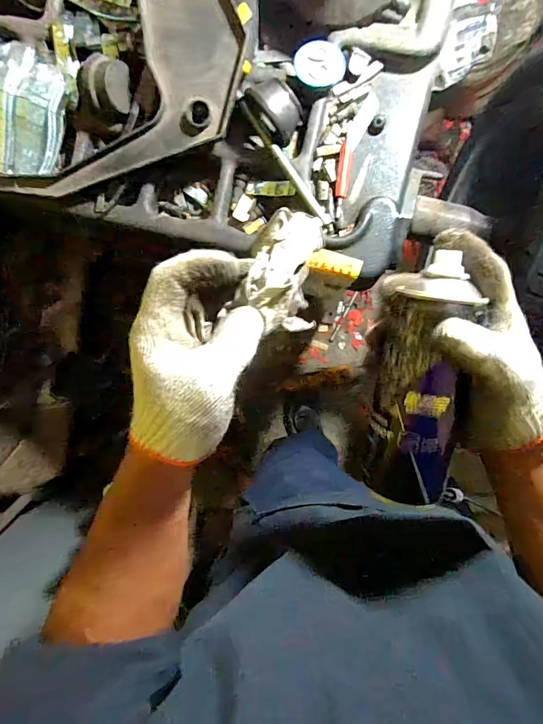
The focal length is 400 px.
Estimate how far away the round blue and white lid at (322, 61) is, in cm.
47.5
